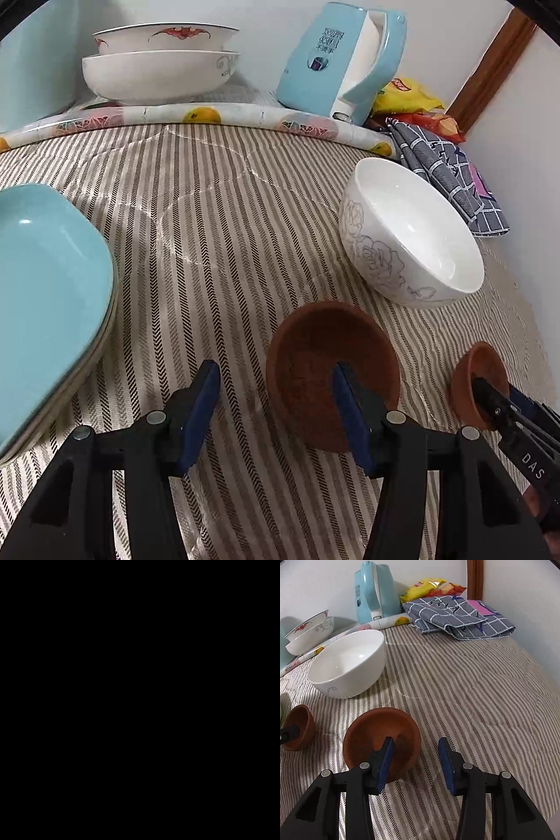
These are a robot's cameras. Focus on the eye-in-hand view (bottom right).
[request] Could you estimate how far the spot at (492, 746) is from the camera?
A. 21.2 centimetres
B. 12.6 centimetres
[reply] B. 12.6 centimetres
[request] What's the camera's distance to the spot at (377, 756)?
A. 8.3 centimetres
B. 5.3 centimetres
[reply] A. 8.3 centimetres
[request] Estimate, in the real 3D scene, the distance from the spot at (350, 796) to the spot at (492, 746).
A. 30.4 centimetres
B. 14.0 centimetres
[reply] B. 14.0 centimetres
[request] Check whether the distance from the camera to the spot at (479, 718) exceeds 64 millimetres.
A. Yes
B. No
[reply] A. Yes
